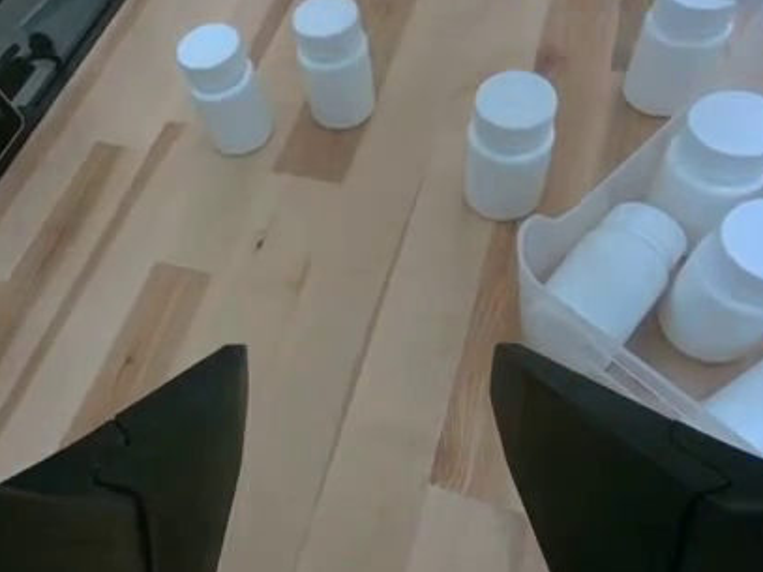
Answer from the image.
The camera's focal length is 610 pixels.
Lining up with the white cap near (212, 60) — what's the left/right and up/down move for the gripper in centimetres?
6.5 cm left and 4.3 cm up to line up with the white cap near (212, 60).

Robot, is the bottle near (330, 34) under 10 cm from your finger tips? Answer yes or no.
No.

Forward gap along the tool axis between gripper tips and the white cap near (212, 60) in centimetres?
The white cap near (212, 60) is 24.4 cm ahead.

